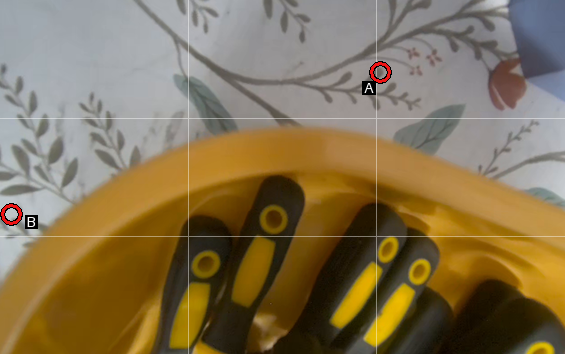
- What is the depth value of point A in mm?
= 106
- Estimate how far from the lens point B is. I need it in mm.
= 102
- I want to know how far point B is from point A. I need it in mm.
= 131
